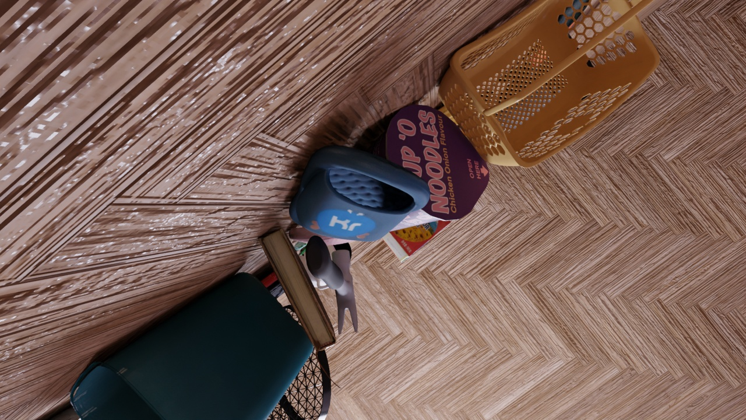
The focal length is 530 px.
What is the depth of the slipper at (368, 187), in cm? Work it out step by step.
Edges: (293, 197), (430, 197)
Physical size parallel to the image plane ≈ 12.2 cm
Apparent size = 430 − 293 = 137 px
Distance from the camera = focal length × physical size ÷ apparent size = 530 × 12.2 ÷ 137 = 47.2 cm
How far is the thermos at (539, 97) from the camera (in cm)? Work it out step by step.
Edges: (485, 113), (552, 60)
Physical size parallel to the image plane ≈ 15.9 cm
Apparent size = √((552 − 485)² + (113 − 60)²) = 85 px
Distance from the camera = focal length × physical size ÷ apparent size = 530 × 15.9 ÷ 85 = 99.1 cm
